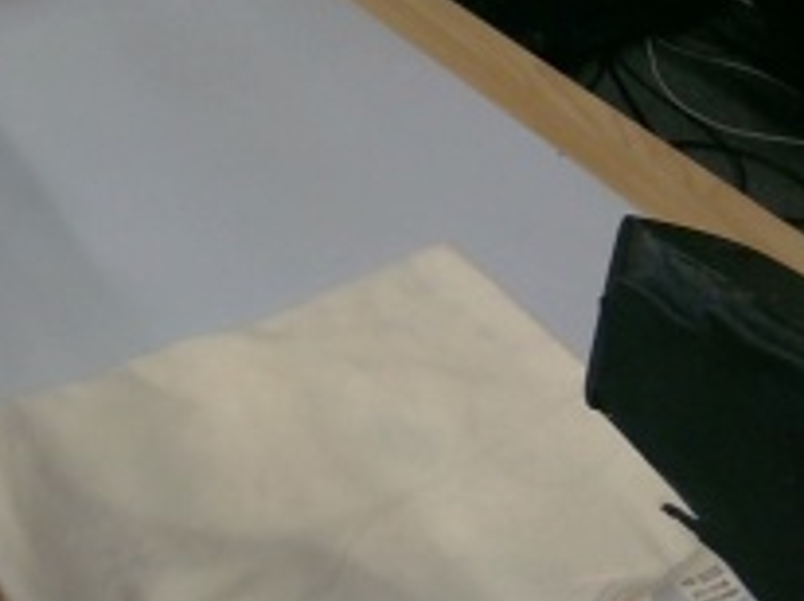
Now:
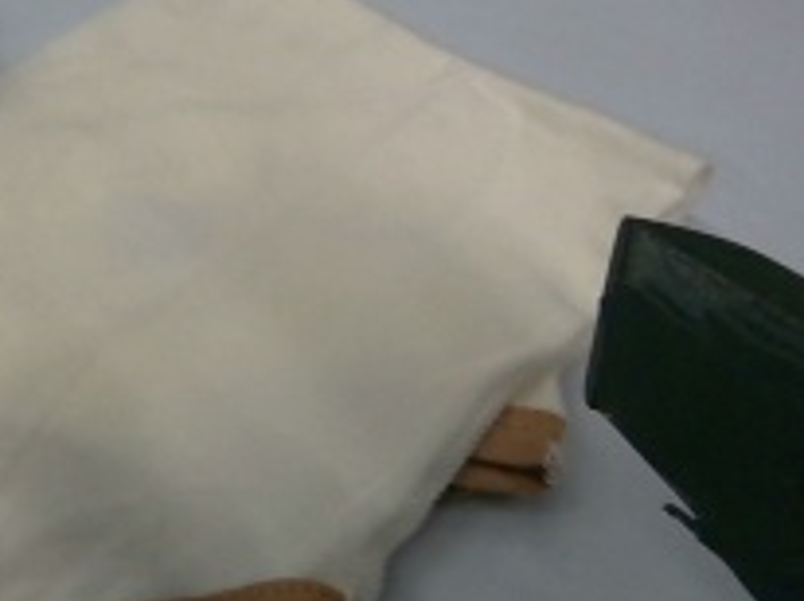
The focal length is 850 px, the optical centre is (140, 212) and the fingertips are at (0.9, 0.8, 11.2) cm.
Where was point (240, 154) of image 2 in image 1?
[454, 404]
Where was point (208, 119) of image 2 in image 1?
[433, 375]
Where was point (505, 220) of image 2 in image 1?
[621, 490]
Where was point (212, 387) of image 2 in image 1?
[445, 555]
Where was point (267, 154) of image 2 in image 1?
[471, 408]
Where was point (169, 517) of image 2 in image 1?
out of view
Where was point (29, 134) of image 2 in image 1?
[318, 358]
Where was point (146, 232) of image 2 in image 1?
[398, 445]
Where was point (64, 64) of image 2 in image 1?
[336, 312]
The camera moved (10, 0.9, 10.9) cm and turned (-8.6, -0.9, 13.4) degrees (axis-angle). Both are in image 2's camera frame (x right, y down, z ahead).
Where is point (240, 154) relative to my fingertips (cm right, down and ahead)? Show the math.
Same point in image 1: (454, 404)
Lens distortion: small
With the camera's turn undone = (454, 404) rotated by (8.6, 0.9, -13.4) degrees = (485, 197)
Disparity in x = 485 − 240 = 245 px
Pixels from centre = 485 − 140 = 345 px
Depth = (focal length × move right − pixels from centre × move ahead) / disparity = (850 × 10 − 345 × 10.9) / 245 = (8500 − 3760.5) / 245 = 4739.5 / 245 = 19.3 cm
Right of the camera = (x − centre x) × depth / focal length = (240 − 140) × 19.3 / 850 = 2.3 cm
Down from the camera = (y − centre y) × depth / focal length = (154 − 212) × 19.3 / 850 = -1.3 cm
From the fingertips = (right, down, depth) − fingertips = (2.3, -1.3, 19.3) − (0.9, 0.8, 11.2) = (1.4, -2.1, 8.1) cm
Would closing now pinch that exact spot? no
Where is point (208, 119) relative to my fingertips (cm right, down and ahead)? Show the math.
Same point in image 1: (433, 375)
Lens distortion: small
With the camera's turn undone = (433, 375) rotated by (8.6, 0.9, -13.4) degrees = (459, 174)
Disparity in x = 459 − 208 = 251 px
Pixels from centre = 459 − 140 = 319 px
Depth = (focal length × move right − pixels from centre × move ahead) / disparity = (850 × 10 − 319 × 10.9) / 251 = (8500 − 3477.1) / 251 = 5022.9 / 251 = 20.0 cm
Right of the camera = (x − centre x) × depth / focal length = (208 − 140) × 20.0 / 850 = 1.6 cm
Down from the camera = (y − centre y) × depth / focal length = (119 − 212) × 20.0 / 850 = -2.2 cm
From the fingertips = (right, down, depth) − fingertips = (1.6, -2.2, 20.0) − (0.9, 0.8, 11.2) = (0.7, -3.0, 8.8) cm
Would closing now pinch that exact spot? no
